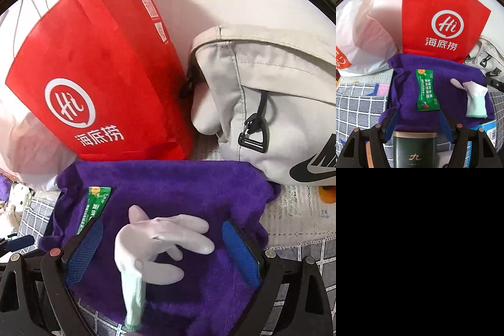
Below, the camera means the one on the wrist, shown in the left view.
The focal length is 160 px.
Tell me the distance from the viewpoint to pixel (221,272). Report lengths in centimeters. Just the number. 13.5
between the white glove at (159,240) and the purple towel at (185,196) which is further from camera purple towel
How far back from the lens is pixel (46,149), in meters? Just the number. 0.263
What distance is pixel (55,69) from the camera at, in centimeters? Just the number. 11.8
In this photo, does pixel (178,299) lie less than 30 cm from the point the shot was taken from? yes
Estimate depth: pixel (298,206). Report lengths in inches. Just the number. 5.8
